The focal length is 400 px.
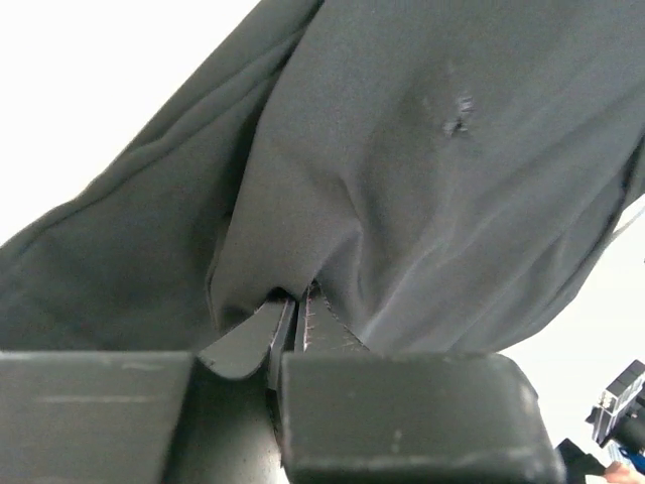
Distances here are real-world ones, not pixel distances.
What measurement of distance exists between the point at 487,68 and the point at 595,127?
0.103m

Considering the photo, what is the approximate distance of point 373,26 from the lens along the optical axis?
13.2 cm

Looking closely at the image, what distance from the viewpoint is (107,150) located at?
13.2cm

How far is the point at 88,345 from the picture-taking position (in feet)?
0.500

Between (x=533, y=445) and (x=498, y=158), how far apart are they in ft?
0.611

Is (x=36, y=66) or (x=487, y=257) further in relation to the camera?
(x=487, y=257)

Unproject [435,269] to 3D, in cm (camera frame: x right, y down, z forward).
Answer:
(6.5, 1.3, 21.3)

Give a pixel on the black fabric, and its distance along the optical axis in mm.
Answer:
[423,182], 168 mm

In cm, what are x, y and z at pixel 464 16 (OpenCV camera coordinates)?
(5.5, -8.5, 14.5)

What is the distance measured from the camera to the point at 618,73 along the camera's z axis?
0.202 meters

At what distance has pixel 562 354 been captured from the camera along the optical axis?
1.638 feet

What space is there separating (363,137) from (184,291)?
0.309 ft

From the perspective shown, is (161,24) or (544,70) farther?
(544,70)

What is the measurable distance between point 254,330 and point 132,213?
0.073m

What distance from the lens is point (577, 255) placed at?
270 millimetres

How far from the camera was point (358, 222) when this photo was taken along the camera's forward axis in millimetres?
160

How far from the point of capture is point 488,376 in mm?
33

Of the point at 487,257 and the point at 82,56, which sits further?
the point at 487,257
